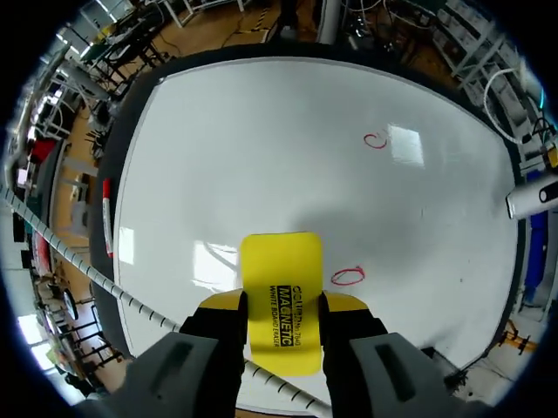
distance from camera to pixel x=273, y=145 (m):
0.203
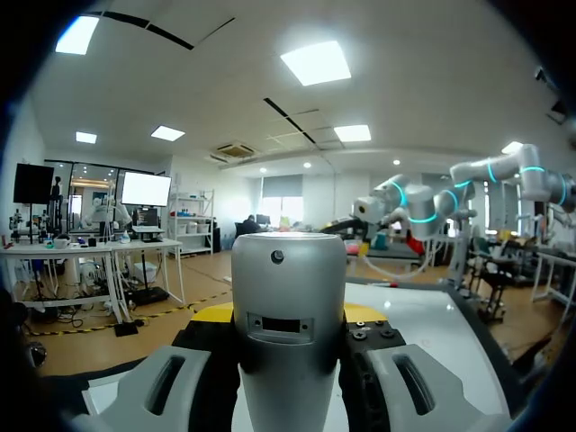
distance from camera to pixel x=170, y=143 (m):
3.332
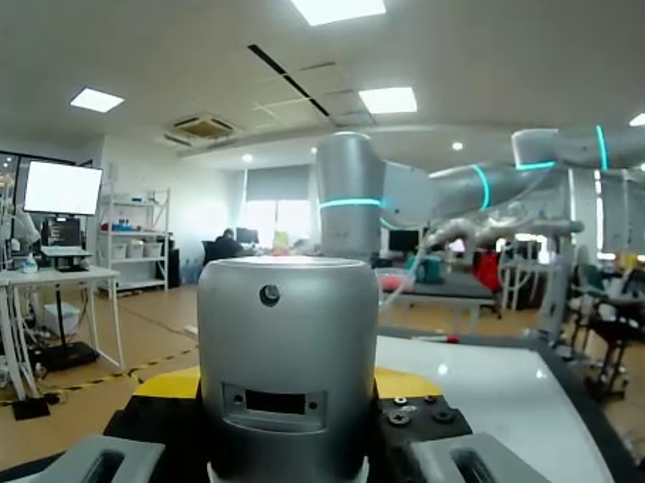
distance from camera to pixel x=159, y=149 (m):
4.627
